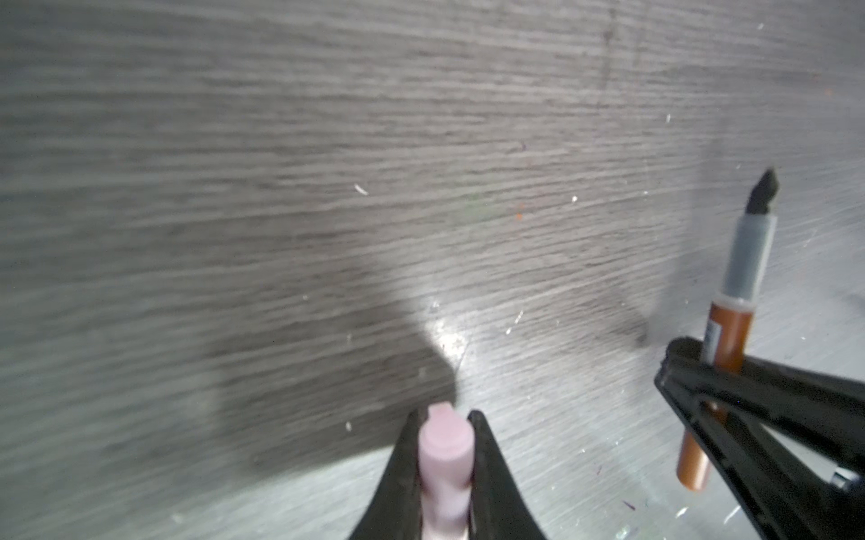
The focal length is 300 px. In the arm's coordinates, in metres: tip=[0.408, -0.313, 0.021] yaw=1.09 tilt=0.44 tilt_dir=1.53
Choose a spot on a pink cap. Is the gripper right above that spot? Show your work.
Pink cap: at (444, 449)
Where the gripper would land: (441, 432)
Error right in the image: about -0.008 m
Error up in the image: about 0.017 m (measured parallel to the ground, though from here the point appears below the landing spot)
Image right, in the arm's axes = (cos(yaw), sin(yaw)) = (cos(1.09), sin(1.09)) = (0.462, 0.887)
Image up, in the arm's axes = (-sin(yaw), cos(yaw)) = (-0.887, 0.462)
Move = error right * image right + error up * image up = -0.008 * (0.462, 0.887) + 0.017 * (-0.887, 0.462) = (-0.019, 0.001) m
Target = tip + move = (0.408, -0.313) + (-0.019, 0.001) = (0.389, -0.312) m
Length of the move = sqrt((-0.019)^2 + 0.001^2) = 0.019 m
Lined up (within 0.02 m)? 0.019 < 0.02, so yes
